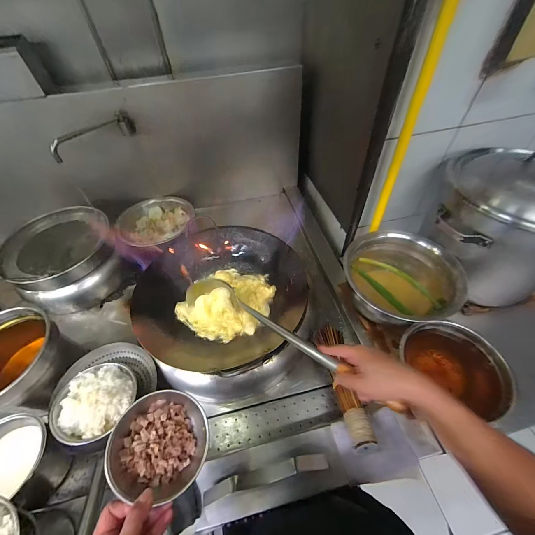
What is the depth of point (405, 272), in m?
0.62
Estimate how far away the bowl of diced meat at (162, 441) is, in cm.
38.4
